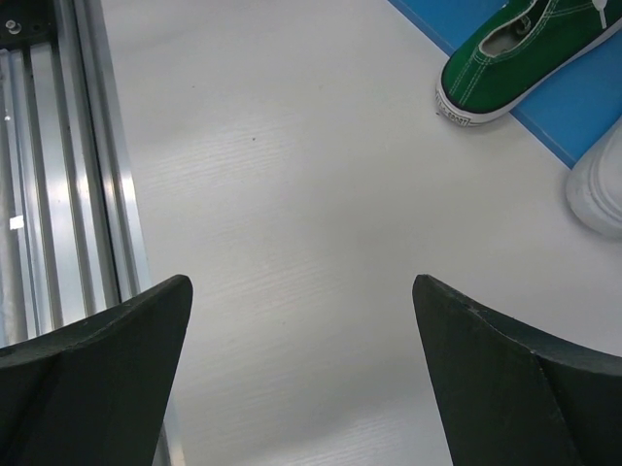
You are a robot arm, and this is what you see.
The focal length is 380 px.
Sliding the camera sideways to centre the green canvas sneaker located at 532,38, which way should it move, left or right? right
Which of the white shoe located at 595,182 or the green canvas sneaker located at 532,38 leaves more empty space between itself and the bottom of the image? the green canvas sneaker
